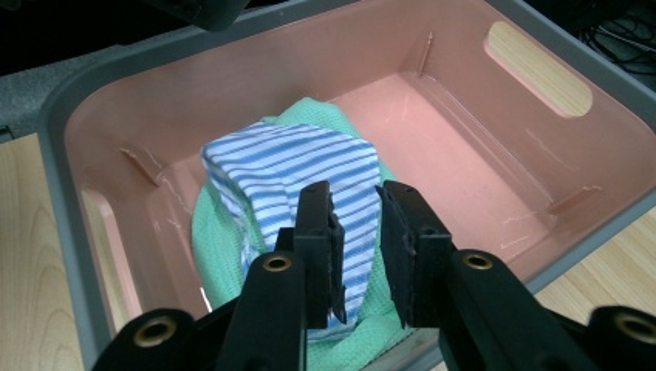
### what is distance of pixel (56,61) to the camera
Roughly 1189 mm from the viewpoint.

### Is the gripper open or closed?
The gripper is open, with a gap between its fingers.

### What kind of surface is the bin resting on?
A light wood-look surface

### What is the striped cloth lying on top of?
The striped cloth is lying on top of a green cloth.

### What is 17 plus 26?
17 plus 26 is 43.

